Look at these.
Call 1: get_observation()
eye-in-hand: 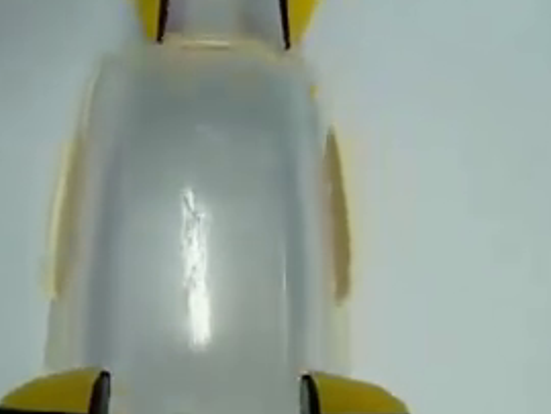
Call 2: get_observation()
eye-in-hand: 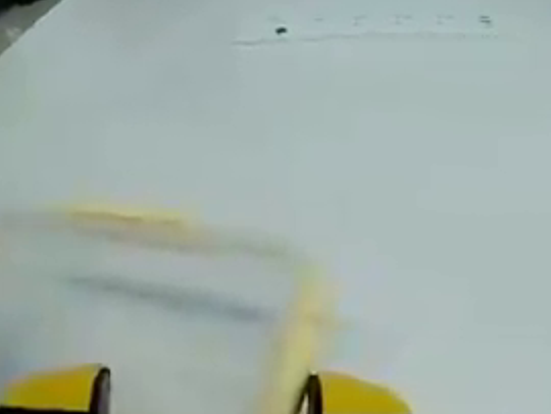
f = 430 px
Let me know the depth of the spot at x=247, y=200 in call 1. About 24.1 cm
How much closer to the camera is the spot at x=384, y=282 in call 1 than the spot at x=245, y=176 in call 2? 4.3 cm
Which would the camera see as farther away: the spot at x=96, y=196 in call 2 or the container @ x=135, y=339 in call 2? The spot at x=96, y=196 in call 2
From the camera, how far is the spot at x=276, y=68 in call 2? About 36.4 cm
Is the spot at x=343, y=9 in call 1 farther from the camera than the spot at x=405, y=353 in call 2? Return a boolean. True
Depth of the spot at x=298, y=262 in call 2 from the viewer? About 23.0 cm
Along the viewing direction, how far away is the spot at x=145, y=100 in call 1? About 25.2 cm
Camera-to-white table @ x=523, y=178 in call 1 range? About 28.4 cm
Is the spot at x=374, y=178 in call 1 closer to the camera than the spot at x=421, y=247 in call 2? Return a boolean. False
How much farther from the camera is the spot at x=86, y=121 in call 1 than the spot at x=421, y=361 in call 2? 5.8 cm
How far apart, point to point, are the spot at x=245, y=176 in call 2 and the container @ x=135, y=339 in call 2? About 13.0 cm
